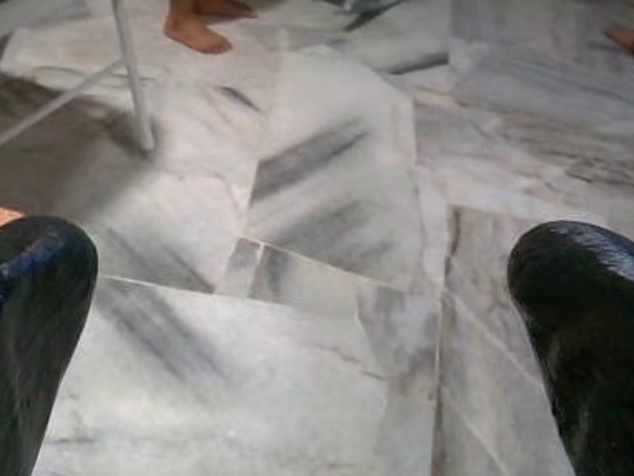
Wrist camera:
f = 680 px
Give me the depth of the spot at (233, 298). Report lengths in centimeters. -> About 104 centimeters.
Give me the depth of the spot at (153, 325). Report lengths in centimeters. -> About 97 centimeters.
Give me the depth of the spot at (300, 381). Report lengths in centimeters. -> About 96 centimeters.
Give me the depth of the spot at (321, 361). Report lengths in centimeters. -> About 99 centimeters.
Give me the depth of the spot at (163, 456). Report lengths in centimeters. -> About 85 centimeters.
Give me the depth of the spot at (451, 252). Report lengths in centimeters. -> About 120 centimeters.
